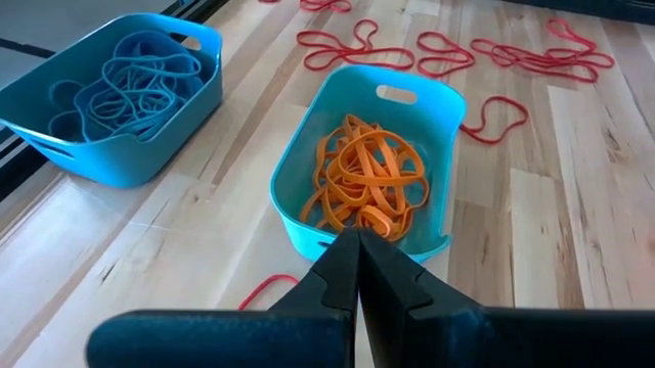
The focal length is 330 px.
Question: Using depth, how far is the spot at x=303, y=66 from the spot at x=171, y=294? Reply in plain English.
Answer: A string stretched from the spot at x=303, y=66 to the spot at x=171, y=294 would measure 26 centimeters.

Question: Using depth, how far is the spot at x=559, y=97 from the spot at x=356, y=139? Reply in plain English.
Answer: A string stretched from the spot at x=559, y=97 to the spot at x=356, y=139 would measure 25 centimeters.

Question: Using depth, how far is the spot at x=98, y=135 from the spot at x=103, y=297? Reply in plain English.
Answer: A string stretched from the spot at x=98, y=135 to the spot at x=103, y=297 would measure 12 centimeters.

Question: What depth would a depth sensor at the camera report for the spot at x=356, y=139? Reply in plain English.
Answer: The picture puts the spot at x=356, y=139 at a depth of 24 centimeters.

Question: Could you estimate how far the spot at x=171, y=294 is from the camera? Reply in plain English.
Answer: Relative to the camera, the spot at x=171, y=294 sits at a depth of 20 centimeters.

